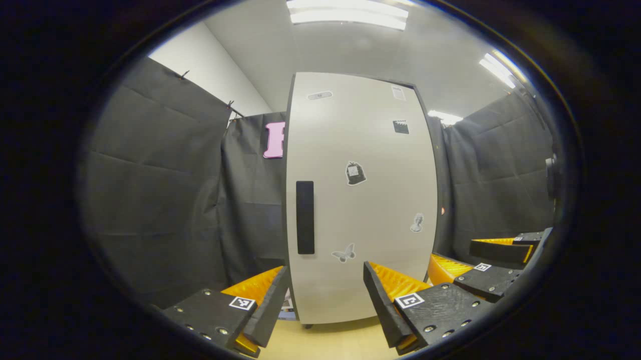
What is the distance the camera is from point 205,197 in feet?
2.836

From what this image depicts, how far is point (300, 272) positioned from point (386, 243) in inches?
8.43

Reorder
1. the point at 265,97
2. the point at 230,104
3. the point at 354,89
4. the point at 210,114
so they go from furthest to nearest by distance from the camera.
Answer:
the point at 265,97
the point at 230,104
the point at 210,114
the point at 354,89

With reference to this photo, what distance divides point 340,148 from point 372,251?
0.278 meters

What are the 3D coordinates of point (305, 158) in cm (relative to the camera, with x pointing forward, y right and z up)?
(34.4, -3.2, 5.8)

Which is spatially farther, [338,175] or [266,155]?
[266,155]

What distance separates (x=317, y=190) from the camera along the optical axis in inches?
13.21

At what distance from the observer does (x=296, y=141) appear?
350mm

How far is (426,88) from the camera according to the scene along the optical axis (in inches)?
72.19

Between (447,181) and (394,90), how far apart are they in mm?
986

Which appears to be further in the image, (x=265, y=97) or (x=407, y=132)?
(x=265, y=97)

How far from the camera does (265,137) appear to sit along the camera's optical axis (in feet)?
3.887

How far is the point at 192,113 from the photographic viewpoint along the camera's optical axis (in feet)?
2.445

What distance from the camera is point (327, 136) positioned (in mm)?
351

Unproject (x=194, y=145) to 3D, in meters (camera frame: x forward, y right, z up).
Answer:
(0.806, -0.843, 0.278)

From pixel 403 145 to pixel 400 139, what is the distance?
0.058ft

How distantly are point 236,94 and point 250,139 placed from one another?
55.60 inches

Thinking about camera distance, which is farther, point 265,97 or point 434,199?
point 265,97

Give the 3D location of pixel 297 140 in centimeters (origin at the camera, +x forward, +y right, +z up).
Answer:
(35.0, -5.1, 10.5)

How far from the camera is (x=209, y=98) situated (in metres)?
0.879

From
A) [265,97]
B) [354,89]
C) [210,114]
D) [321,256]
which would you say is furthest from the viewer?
[265,97]

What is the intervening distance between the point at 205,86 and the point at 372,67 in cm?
239.2

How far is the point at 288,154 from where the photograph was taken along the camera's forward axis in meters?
0.346
